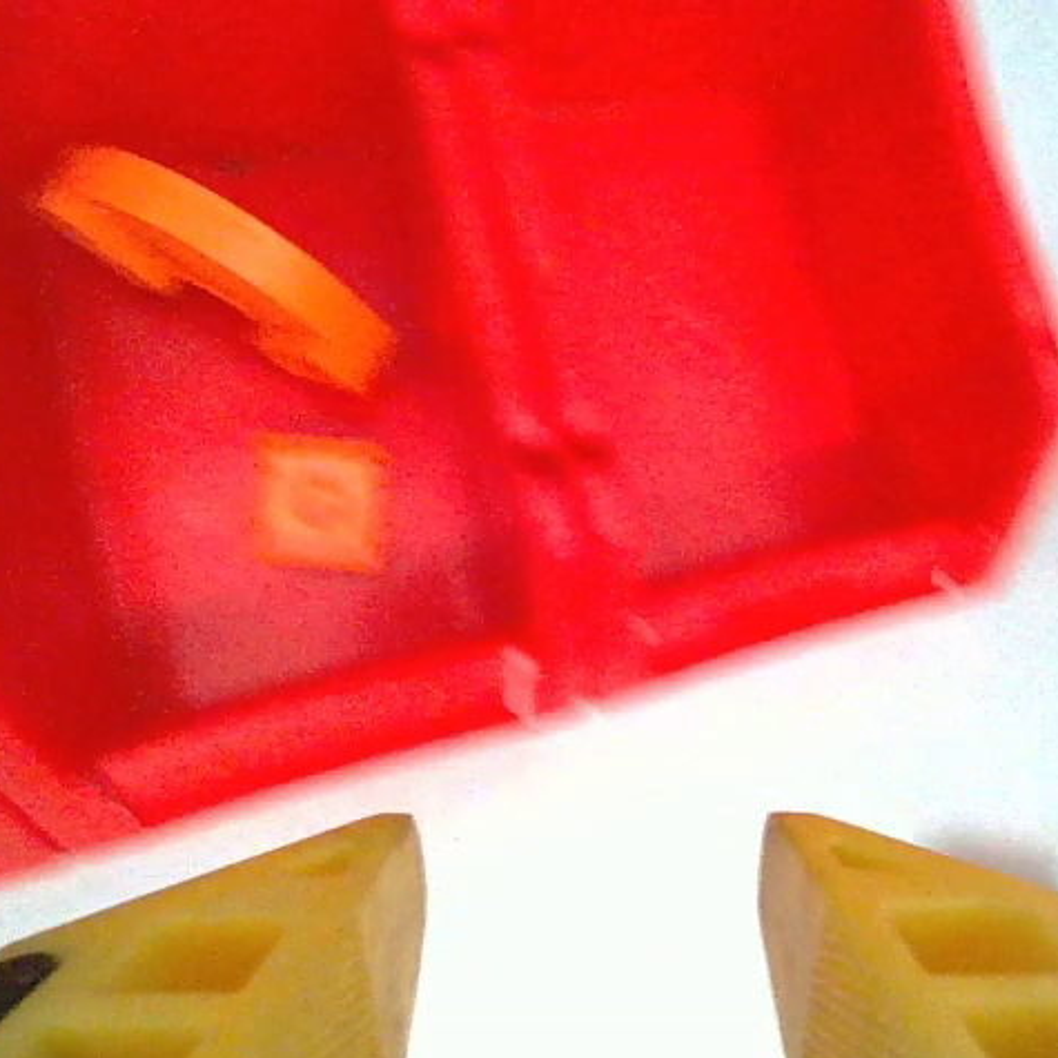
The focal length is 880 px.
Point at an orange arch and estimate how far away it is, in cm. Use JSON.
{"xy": [219, 263], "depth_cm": 19.2}
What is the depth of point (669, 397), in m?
0.258
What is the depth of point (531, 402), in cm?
17.2
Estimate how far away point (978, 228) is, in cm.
20.4
